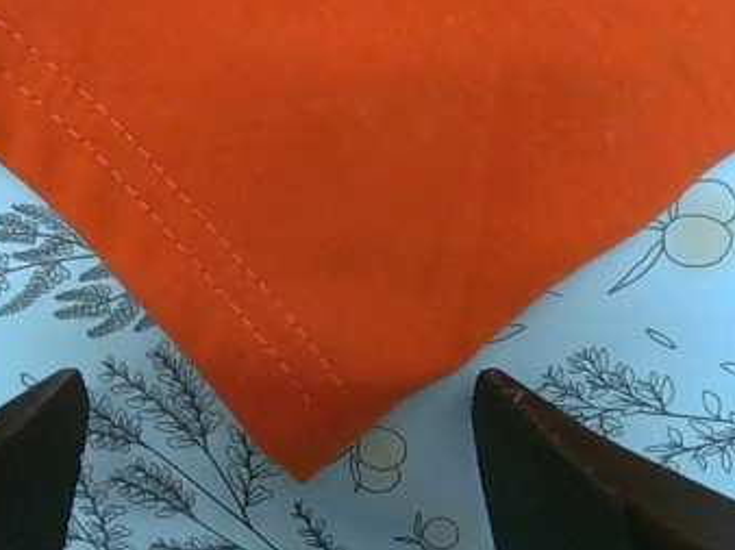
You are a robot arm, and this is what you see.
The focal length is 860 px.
<question>State whether the orange cloth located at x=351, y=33 appears left or right of the gripper.</question>
<answer>It's right for the orange cloth.</answer>
